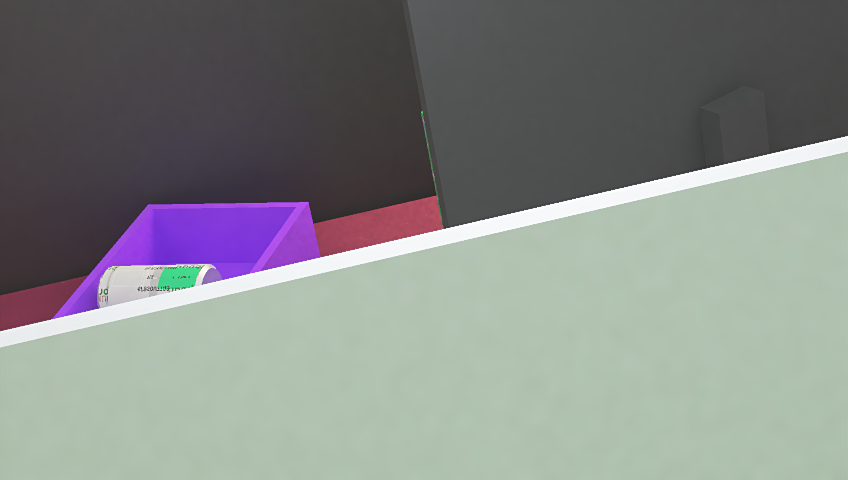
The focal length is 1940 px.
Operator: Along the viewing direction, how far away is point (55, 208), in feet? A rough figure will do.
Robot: 7 feet
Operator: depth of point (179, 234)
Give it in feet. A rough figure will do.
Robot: 7 feet
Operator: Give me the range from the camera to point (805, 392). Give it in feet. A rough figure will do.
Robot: 4 feet
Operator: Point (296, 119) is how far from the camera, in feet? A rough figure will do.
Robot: 7 feet
